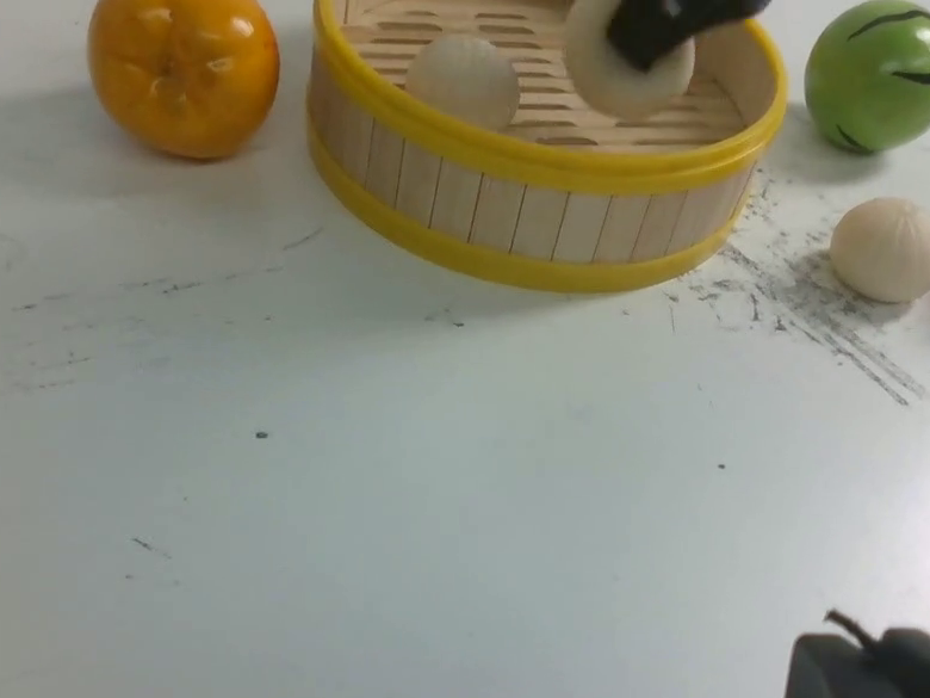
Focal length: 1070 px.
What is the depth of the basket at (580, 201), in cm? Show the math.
Physical size: about 20.0 cm
Opposite edges: (309, 124), (756, 162)
Size in the image = sqrt((756 - 309)^2 + (162 - 124)^2) = 449 px
Distance = focal length * physical size / size in the image = 1070 * 20.0 / 449 = 47.7 cm
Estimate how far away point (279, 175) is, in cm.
50.0
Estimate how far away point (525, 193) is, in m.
0.441
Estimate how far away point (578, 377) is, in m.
0.442
